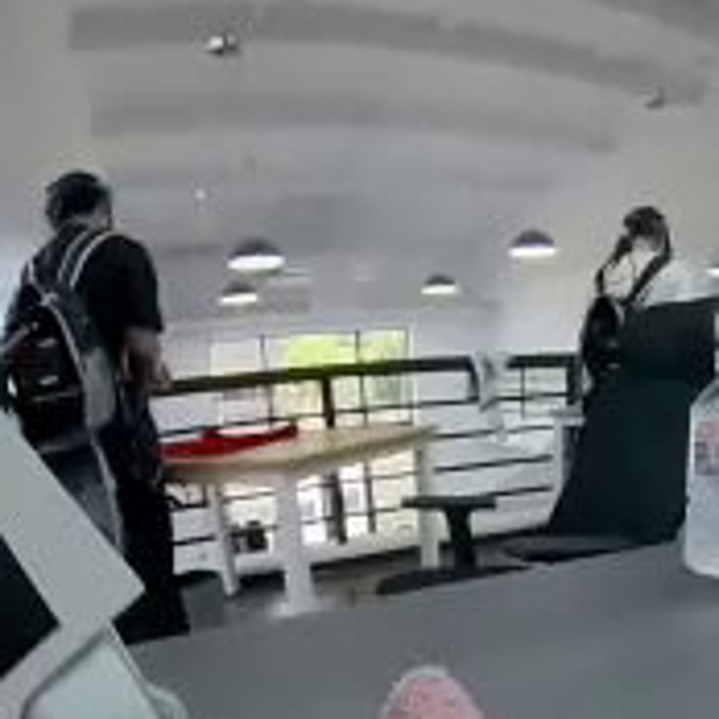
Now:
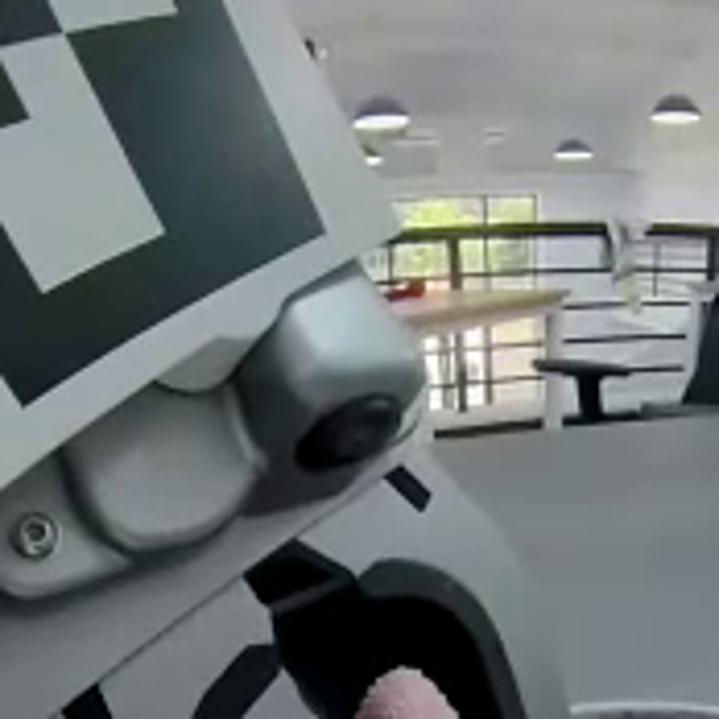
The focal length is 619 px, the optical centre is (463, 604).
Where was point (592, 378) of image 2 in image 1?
[461, 511]
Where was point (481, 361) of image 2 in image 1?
[362, 492]
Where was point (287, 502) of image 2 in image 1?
out of view
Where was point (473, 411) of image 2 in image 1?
[354, 541]
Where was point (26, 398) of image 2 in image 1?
out of view
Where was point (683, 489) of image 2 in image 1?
[529, 652]
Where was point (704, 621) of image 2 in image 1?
out of view
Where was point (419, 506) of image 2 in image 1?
out of view
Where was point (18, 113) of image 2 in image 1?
out of view
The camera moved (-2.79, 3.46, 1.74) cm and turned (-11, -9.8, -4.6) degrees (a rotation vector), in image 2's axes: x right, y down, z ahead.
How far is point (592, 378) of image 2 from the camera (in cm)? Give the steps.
In image 1: (461, 511)
Lens distortion: too large to triangulate
Estimated depth ≈ 147.3 cm
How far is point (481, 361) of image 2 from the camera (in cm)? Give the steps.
In image 1: (362, 492)
Lens distortion: too large to triangulate
Estimated depth ≈ 350.0 cm
